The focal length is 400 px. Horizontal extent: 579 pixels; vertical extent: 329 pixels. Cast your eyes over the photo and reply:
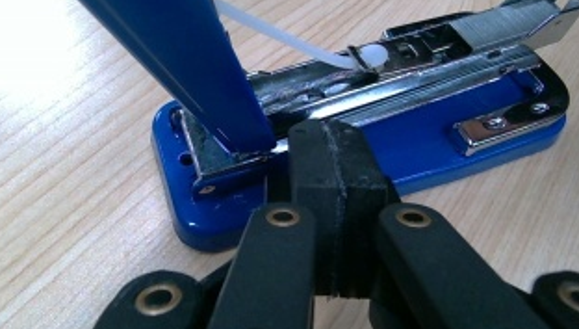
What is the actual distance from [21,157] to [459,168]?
5.28 inches

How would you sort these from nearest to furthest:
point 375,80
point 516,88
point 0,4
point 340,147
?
1. point 340,147
2. point 375,80
3. point 516,88
4. point 0,4

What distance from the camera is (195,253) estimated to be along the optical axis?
0.110 metres

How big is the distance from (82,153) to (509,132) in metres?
0.131

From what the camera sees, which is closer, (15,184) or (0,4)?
(15,184)

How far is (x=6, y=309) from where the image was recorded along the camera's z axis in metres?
0.099

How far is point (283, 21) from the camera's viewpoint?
0.165 meters

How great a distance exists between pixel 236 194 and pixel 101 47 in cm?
8.9

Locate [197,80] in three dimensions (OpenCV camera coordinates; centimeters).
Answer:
(-1.6, -1.5, 7.1)

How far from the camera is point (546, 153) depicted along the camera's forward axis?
0.446 feet

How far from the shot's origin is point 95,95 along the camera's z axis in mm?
137

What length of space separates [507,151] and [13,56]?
175 millimetres

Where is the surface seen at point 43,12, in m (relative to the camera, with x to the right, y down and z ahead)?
(-0.101, -0.063, 0.160)

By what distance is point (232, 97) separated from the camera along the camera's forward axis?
3.11 inches

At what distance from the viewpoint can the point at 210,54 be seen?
0.066 m

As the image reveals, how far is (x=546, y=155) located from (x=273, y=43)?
105mm

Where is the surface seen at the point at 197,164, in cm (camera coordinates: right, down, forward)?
(-2.4, 0.0, 10.4)

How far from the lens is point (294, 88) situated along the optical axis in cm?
10.4

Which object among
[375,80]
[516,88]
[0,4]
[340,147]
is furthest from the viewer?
[0,4]

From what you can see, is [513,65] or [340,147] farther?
[513,65]

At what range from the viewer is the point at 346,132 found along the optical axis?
84 millimetres

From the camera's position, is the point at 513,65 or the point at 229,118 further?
the point at 513,65

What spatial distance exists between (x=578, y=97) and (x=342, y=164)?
0.129 meters
